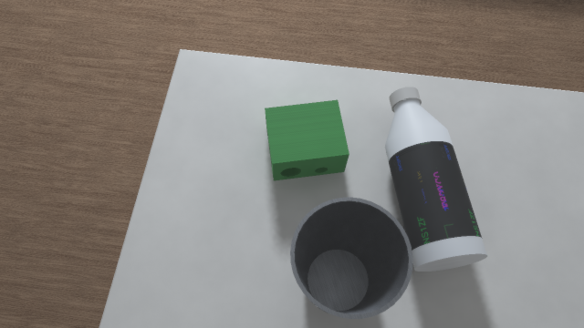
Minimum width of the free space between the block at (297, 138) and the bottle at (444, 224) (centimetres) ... 4
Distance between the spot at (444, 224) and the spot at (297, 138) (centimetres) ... 15
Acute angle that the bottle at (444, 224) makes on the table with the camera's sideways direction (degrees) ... 83
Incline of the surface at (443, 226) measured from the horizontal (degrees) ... 16
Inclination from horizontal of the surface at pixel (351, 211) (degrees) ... 82
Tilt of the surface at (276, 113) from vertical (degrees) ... 90
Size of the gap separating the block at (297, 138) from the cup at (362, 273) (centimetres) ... 7
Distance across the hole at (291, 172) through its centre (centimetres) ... 2
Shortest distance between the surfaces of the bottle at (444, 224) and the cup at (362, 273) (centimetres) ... 3
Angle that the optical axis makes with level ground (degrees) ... 65
